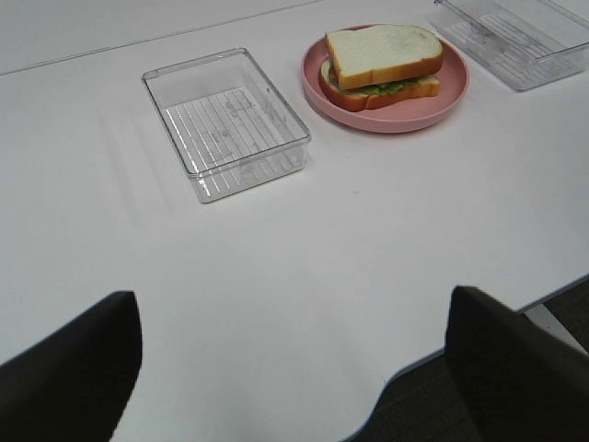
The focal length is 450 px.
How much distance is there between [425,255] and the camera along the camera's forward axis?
1.396ft

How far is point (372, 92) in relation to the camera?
1.809 feet

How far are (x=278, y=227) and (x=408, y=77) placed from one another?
10.05 inches

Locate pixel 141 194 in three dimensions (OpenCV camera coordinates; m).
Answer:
(-0.159, -0.006, 0.477)

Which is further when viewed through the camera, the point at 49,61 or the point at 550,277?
the point at 49,61

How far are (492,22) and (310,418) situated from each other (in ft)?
2.10

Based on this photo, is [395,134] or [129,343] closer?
[129,343]

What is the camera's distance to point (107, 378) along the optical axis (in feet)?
0.33

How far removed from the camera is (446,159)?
511 mm

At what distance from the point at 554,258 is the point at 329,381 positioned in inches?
9.49

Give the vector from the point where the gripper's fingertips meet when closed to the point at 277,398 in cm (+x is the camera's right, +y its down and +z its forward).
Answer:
(-1.1, 11.6, 22.2)

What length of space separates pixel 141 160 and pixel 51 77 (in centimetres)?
22.0

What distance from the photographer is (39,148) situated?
0.52m

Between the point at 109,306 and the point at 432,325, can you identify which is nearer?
the point at 109,306

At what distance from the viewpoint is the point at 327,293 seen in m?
0.40

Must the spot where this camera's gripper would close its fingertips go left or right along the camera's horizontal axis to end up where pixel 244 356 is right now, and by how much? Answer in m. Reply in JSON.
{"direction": "left", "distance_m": 0.039}

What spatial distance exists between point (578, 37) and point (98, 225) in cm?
63.8

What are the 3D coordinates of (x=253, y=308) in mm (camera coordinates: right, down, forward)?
(-34, 92, 391)

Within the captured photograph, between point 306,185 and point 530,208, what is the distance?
0.23m

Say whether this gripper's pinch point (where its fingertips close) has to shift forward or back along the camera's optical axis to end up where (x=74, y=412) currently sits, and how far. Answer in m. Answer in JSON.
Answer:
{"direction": "back", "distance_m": 0.034}

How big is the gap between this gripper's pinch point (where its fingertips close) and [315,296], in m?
0.28

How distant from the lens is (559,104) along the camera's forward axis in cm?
57.5

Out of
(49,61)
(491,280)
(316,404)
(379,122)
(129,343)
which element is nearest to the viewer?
(129,343)

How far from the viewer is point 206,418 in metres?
0.33

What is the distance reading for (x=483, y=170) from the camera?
0.50 meters

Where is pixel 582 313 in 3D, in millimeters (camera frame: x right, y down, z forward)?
(719, 280, 1139)

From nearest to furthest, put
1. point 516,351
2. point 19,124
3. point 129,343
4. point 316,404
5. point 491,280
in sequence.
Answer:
1. point 516,351
2. point 129,343
3. point 316,404
4. point 491,280
5. point 19,124
